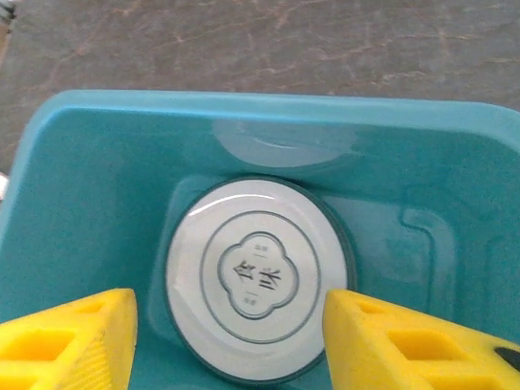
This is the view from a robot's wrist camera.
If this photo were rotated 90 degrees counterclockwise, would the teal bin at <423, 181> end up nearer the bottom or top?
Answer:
top
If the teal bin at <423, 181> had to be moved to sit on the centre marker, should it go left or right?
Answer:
left
